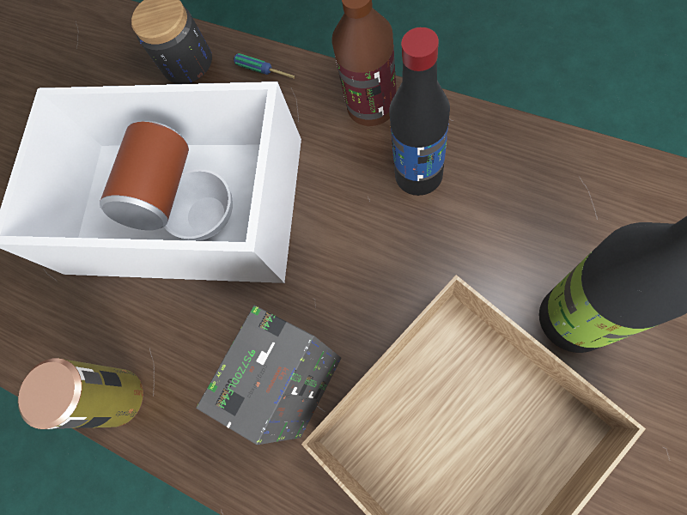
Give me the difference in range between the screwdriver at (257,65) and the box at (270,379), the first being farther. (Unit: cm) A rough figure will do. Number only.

28

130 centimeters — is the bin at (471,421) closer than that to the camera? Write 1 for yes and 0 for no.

1

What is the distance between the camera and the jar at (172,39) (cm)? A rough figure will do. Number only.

64

